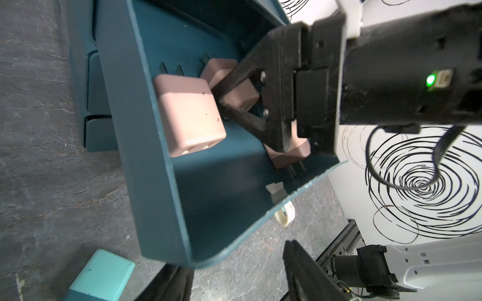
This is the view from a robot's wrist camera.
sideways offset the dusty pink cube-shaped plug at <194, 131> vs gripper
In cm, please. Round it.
Left: 3 centimeters
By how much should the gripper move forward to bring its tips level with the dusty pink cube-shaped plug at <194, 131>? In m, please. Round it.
0.04 meters
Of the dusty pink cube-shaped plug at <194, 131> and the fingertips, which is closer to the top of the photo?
The dusty pink cube-shaped plug at <194, 131>
